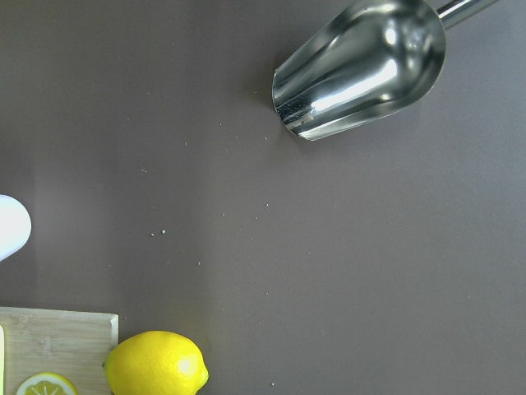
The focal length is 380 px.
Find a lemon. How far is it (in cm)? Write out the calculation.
Pixel: (157, 364)
Endpoints: (105, 362), (204, 362)
Span in pixels = 204 - 105 = 99 px
Physical span ≈ 8.7 cm
Distance = focal length × physical span / span in pixels = 380 × 8.7 / 99 = 33.4 cm
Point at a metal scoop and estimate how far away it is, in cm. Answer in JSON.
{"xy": [362, 67], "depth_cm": 32.4}
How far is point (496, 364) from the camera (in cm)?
38.3
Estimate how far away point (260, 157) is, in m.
0.360
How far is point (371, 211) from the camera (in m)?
0.366
